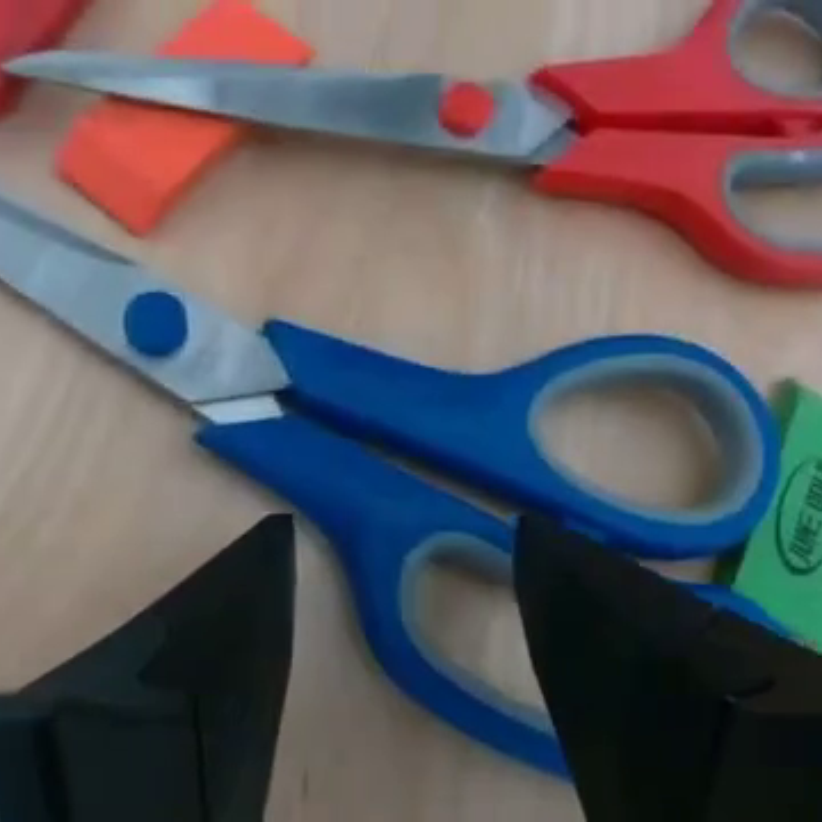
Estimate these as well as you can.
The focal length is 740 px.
how about the blue scissors @ (377, 412), up or down from the gripper's centerline in the gripper cam? -> Up
